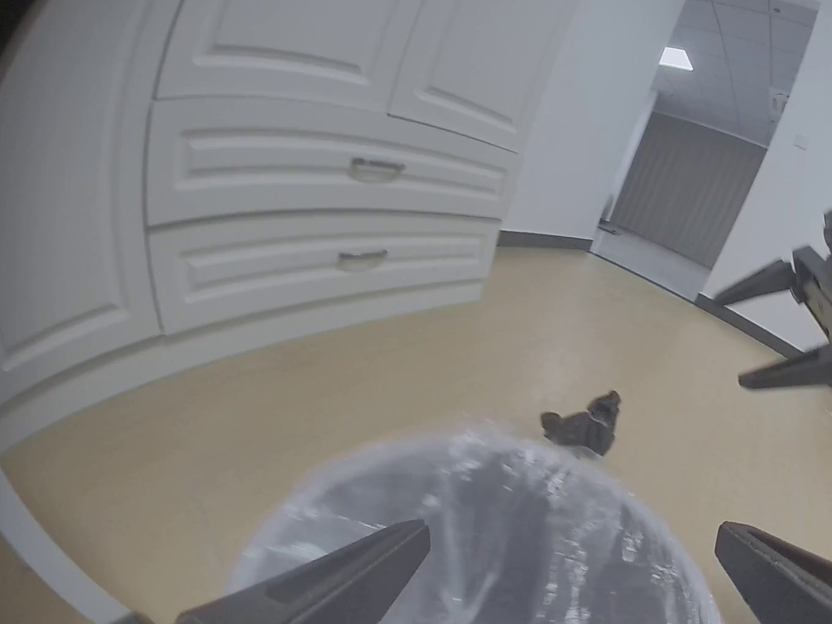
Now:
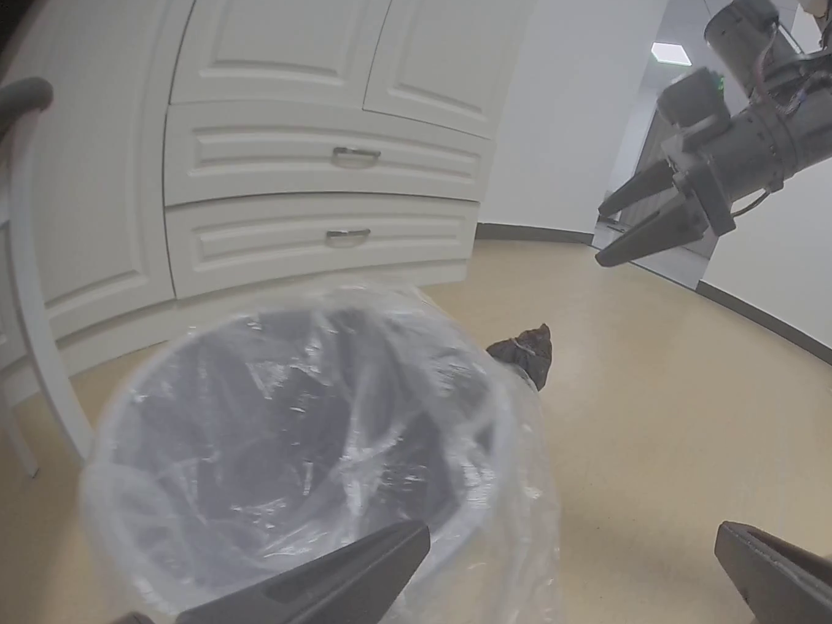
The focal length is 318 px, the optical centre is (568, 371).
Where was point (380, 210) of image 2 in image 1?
[399, 229]
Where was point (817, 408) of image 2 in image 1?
[818, 433]
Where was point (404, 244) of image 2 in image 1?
[422, 266]
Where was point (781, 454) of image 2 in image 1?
[795, 488]
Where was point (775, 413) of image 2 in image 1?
[785, 444]
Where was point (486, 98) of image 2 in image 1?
[517, 108]
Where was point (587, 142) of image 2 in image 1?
[594, 148]
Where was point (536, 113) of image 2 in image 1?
[547, 117]
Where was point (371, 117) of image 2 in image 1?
[396, 123]
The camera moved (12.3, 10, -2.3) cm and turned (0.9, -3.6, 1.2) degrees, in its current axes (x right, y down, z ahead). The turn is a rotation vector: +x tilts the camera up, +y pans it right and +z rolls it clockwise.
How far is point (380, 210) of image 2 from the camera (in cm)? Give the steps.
Same point in image 1: (399, 229)
Lens distortion: too large to triangulate
Depth by eye ≈ 65.0 cm
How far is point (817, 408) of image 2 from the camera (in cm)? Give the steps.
Same point in image 1: (818, 433)
Lens distortion: too large to triangulate
Depth by eye ≈ 98.0 cm
